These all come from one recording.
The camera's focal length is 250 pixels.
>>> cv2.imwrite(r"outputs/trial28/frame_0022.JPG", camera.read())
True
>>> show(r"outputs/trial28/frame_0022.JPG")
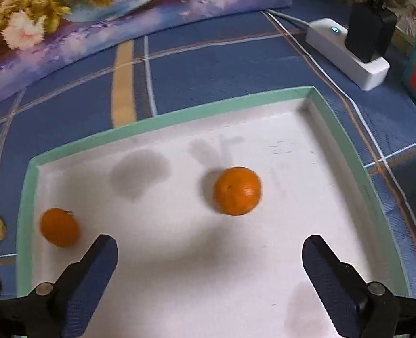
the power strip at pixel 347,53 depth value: 23.5 cm
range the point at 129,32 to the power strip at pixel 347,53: 30.8 cm
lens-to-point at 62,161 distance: 22.0 cm
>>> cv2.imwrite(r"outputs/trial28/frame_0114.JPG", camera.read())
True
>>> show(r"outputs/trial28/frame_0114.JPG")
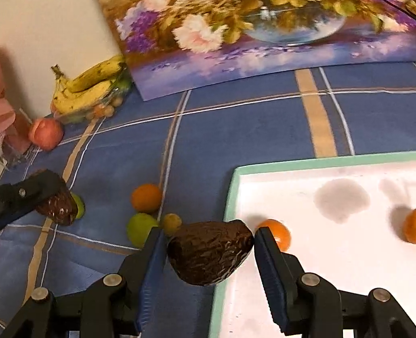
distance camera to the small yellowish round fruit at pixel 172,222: 26.8 cm
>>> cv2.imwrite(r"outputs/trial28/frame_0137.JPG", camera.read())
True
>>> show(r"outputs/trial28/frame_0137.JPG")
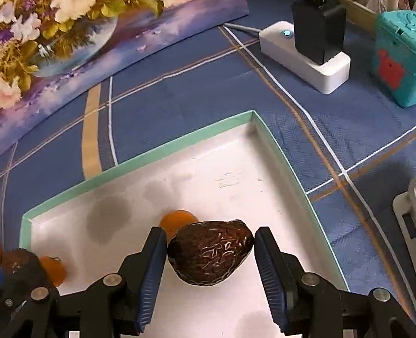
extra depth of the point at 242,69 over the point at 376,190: 11.0 cm
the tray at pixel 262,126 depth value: 20.8 cm
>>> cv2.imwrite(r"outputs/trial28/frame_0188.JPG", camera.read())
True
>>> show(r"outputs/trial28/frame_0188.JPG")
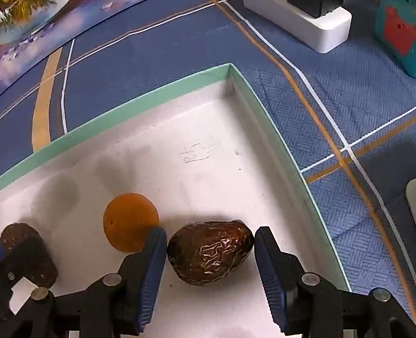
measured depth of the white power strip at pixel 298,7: 17.4 cm
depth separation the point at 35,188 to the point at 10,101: 7.4 cm
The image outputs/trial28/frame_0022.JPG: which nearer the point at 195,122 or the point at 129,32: the point at 195,122
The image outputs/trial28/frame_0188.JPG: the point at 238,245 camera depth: 11.4 cm
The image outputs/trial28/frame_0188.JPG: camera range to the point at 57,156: 17.7 cm
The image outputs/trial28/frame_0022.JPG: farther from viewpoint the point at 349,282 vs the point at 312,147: the point at 312,147
